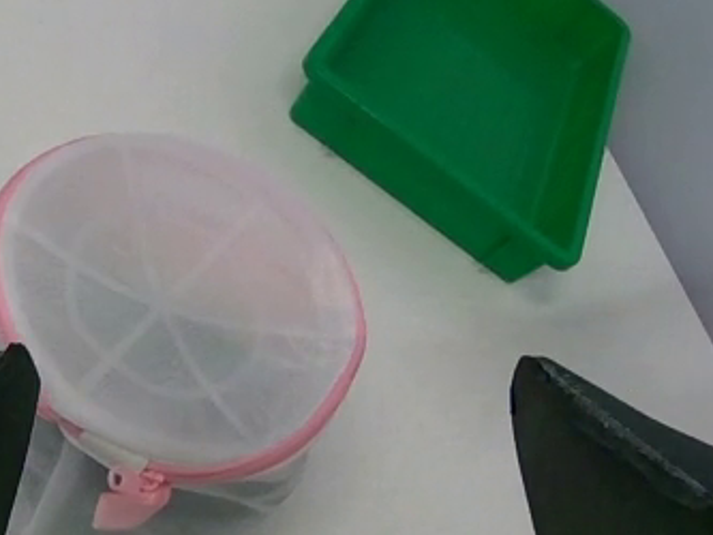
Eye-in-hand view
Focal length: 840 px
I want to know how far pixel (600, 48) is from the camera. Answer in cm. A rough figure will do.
86 centimetres.
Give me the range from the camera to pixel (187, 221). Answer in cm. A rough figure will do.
36 centimetres.
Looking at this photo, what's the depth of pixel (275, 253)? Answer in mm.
376 millimetres.
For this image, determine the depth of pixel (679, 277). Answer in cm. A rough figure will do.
85 centimetres.
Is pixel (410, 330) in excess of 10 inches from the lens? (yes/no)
Yes.
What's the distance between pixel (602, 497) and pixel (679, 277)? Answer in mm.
792 millimetres.
